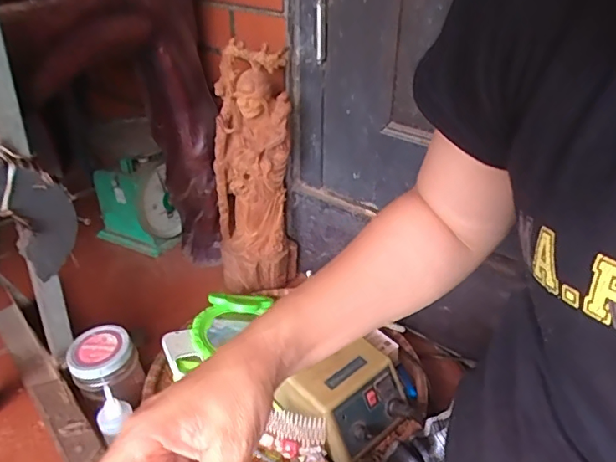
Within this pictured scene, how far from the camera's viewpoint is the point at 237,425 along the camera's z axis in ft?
0.85

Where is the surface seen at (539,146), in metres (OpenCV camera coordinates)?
(0.099, -0.036, 0.215)

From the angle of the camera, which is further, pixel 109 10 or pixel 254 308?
pixel 254 308

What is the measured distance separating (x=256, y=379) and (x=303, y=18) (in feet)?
1.66

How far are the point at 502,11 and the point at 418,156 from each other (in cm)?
41.7

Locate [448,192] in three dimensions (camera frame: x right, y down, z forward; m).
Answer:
(0.100, -0.027, 0.361)

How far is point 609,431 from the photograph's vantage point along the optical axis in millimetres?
216

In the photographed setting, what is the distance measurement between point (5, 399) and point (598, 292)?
68.2 centimetres

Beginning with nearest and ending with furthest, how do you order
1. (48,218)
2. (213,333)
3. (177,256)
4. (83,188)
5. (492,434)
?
(492,434), (48,218), (213,333), (177,256), (83,188)

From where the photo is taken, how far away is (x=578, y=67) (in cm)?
19.7

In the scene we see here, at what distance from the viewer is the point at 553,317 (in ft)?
0.70

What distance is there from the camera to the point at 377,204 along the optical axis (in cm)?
71.4

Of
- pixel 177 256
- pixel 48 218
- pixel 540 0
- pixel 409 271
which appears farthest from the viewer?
pixel 177 256

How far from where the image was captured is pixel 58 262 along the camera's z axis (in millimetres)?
528

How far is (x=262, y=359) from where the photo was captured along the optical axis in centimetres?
28.7

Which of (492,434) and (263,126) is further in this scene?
(263,126)

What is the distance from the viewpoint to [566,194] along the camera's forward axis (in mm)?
199

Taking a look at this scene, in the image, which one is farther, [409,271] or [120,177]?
[120,177]

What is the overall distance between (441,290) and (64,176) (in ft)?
3.01

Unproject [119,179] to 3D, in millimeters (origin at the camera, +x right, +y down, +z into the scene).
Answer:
(-312, -85, 835)

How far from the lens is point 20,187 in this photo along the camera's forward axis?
466 mm

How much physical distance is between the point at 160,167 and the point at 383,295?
0.61 meters

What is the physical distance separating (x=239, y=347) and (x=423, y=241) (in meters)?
0.16
